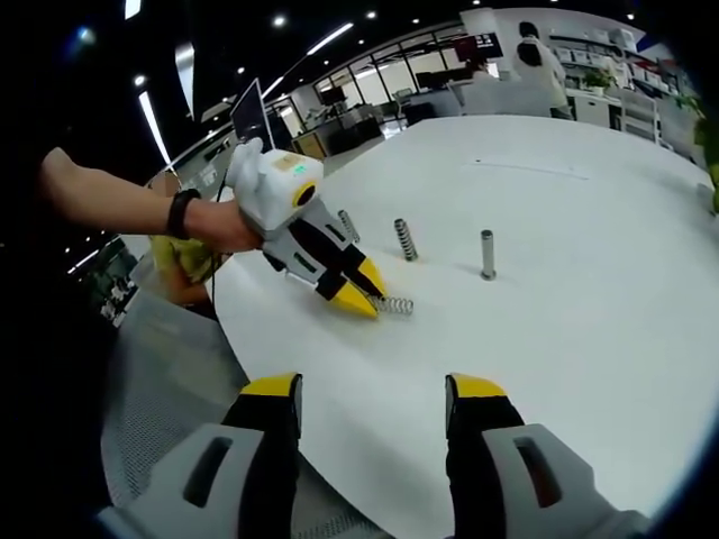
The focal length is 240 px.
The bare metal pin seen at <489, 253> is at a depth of 213 mm.
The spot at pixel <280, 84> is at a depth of 4317 mm.
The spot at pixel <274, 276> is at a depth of 405 mm.
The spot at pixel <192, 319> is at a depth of 348 mm.
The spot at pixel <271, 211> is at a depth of 177 mm.
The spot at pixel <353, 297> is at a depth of 232 mm.
